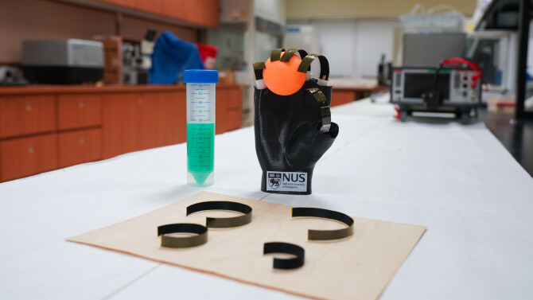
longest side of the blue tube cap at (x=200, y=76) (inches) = 1.3
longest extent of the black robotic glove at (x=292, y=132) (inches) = 5.3
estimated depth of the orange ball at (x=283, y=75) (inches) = 26.8
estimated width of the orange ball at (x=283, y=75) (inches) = 1.6
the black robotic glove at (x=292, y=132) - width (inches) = 3.0
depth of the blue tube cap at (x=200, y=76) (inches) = 27.6
